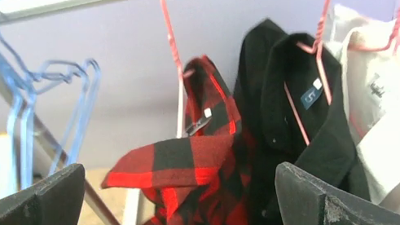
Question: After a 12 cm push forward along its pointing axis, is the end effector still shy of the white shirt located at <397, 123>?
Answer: no

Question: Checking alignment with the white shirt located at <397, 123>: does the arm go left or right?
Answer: right

